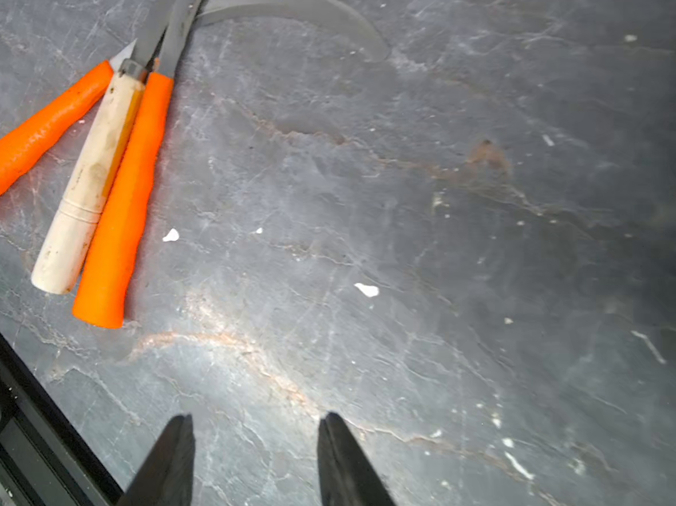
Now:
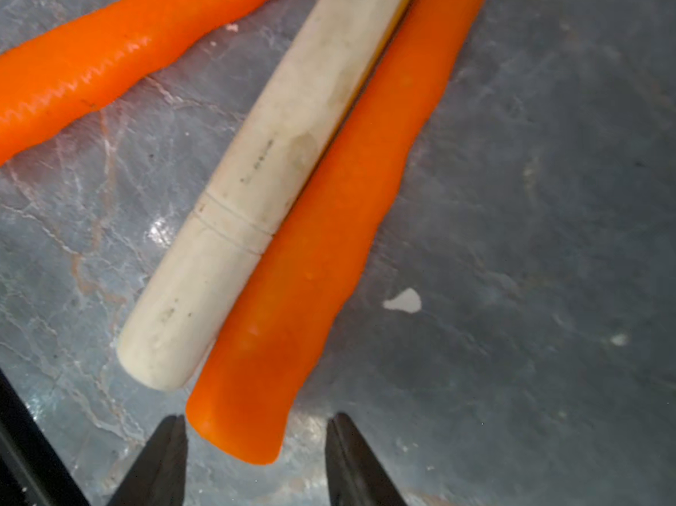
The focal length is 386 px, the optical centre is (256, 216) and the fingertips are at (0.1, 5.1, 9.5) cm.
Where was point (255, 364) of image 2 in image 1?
[99, 276]
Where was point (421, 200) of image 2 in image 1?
[170, 185]
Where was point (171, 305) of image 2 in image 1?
[48, 249]
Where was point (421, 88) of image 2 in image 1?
[148, 134]
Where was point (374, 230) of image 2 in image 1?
[145, 202]
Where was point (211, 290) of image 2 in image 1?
[65, 240]
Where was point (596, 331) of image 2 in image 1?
[250, 229]
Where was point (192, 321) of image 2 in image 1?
[58, 255]
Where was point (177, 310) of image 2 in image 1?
[51, 251]
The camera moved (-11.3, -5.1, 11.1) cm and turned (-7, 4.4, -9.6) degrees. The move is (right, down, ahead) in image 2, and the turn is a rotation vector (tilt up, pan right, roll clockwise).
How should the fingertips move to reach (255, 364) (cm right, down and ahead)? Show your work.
In image 1: (99, 276)
Lens distortion: small
Corrected for the turn = (99, 276) rotated by (7, -4.4, 9.6) degrees = (61, 200)
Shift in x = 61 − 255 = -194 px
Pixels from centre = 61 − 256 = -195 px
Depth = (focal length × move right − pixels from centre × move ahead) ÷ shift = (386 × (-11.3) − (-195) × 11.1) ÷ (-194) = (-4361.8 − (-2164.5)) ÷ (-194) = -2197.3 ÷ (-194) = 11.3 cm
Right of the camera ≈ 0.0 cm
Down from the camera ≈ 4.1 cm
Offset = (right, down, depth) − fingertips = (0.0, 4.1, 11.3) − (0.1, 5.1, 9.5) = (-0.1, -1.0, 1.8) cm
Is that point where the fingertips would close? no
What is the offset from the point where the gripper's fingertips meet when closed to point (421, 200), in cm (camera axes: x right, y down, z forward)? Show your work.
In image 1: (170, 185)
Lens distortion: small
Corrected for the turn = (170, 185) rotated by (7, -4.4, 9.6) degrees = (147, 119)
Shift in x = 147 − 421 = -274 px
Pixels from centre = 147 − 256 = -109 px
Depth = (focal length × move right − pixels from centre × move ahead) ÷ shift = (386 × (-11.3) − (-109) × 11.1) ÷ (-274) = (-4361.8 − (-1209.9)) ÷ (-274) = -3151.9 ÷ (-274) = 11.5 cm
Right of the camera = (x − centre x) × depth ÷ focal length = (421 − 256) × 11.5 ÷ 386 = 4.9 cm
Down from the camera = (y − centre y) × depth ÷ focal length = (200 − 216) × 11.5 ÷ 386 = -0.5 cm
Offset = (right, down, depth) − fingertips = (4.9, -0.5, 11.5) − (0.1, 5.1, 9.5) = (4.8, -5.6, 2.0) cm
Is that point where the fingertips would close? no
